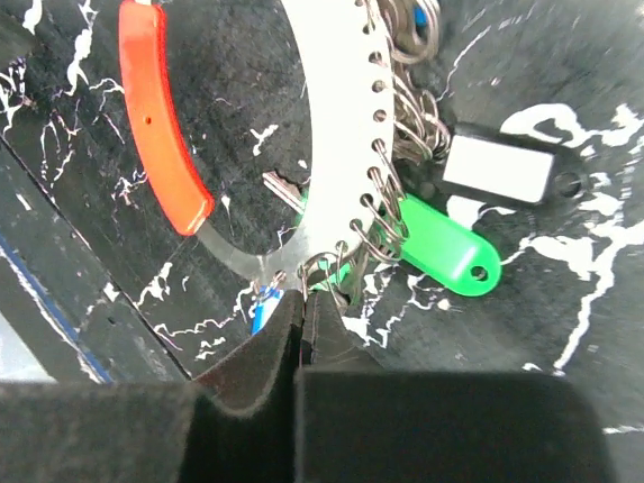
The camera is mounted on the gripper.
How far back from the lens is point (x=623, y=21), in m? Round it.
0.12 m

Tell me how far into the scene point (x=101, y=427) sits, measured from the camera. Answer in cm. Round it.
3 cm

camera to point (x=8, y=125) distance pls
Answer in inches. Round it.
10 in

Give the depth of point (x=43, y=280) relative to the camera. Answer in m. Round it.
0.30 m

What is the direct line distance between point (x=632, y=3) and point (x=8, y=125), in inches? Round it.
11 in

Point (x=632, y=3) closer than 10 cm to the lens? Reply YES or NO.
NO

